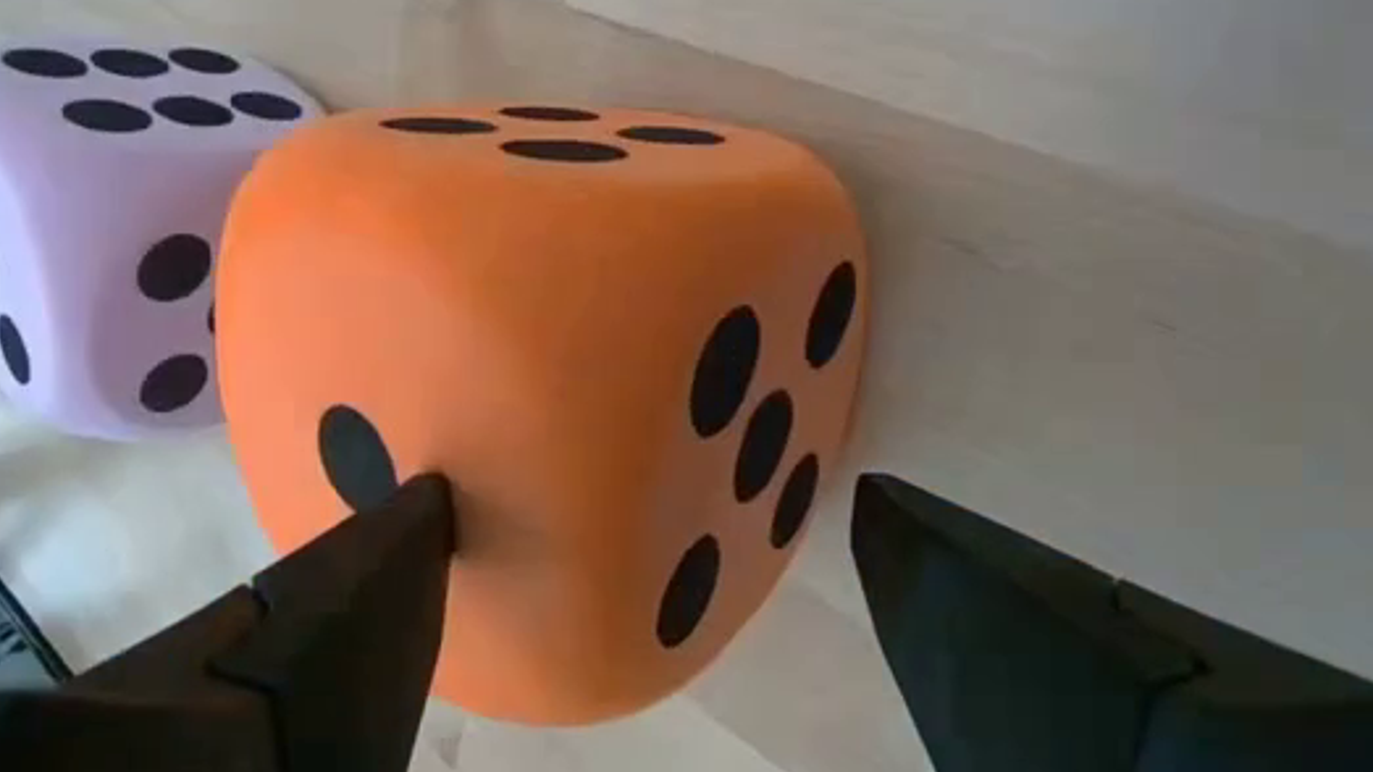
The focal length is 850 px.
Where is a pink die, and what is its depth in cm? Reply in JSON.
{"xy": [90, 137], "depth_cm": 17.5}
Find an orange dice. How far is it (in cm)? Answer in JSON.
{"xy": [544, 305], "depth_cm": 9.7}
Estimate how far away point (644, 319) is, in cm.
9.9
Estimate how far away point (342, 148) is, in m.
0.12
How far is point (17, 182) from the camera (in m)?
0.17
